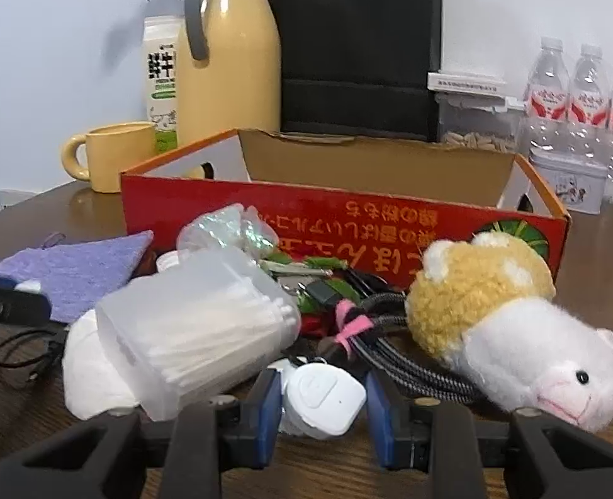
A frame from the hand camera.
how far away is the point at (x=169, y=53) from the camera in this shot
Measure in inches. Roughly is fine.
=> Approx. 25 inches.
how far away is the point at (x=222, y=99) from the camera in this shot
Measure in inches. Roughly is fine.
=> Approx. 21 inches.
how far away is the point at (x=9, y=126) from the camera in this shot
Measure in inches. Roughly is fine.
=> Approx. 43 inches.
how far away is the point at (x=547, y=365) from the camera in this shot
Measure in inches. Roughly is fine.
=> Approx. 6 inches.
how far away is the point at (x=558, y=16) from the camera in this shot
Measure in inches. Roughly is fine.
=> Approx. 22 inches.
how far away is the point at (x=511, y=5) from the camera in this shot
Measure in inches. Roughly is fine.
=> Approx. 23 inches.
